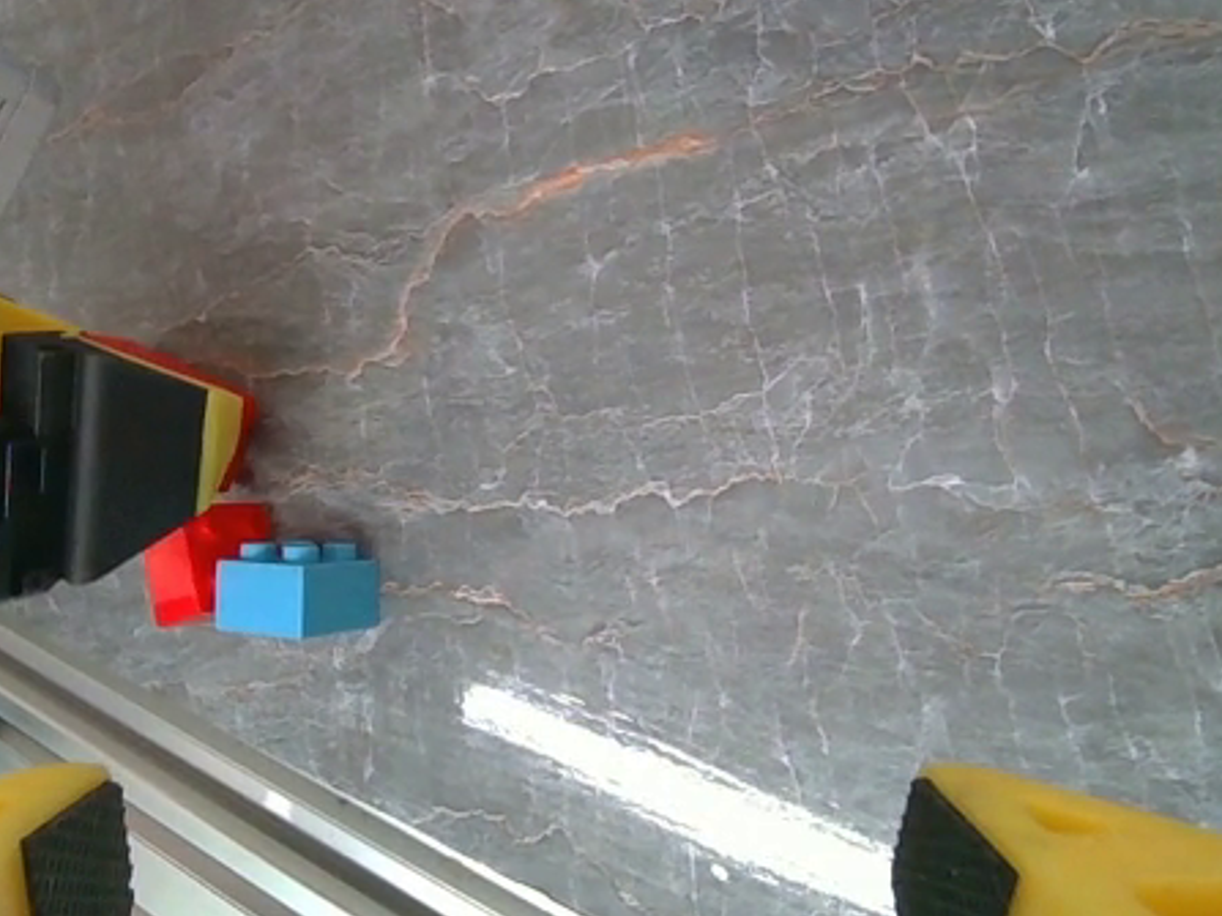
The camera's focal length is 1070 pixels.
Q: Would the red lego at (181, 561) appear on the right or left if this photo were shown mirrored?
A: right
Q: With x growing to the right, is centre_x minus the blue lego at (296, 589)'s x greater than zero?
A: yes
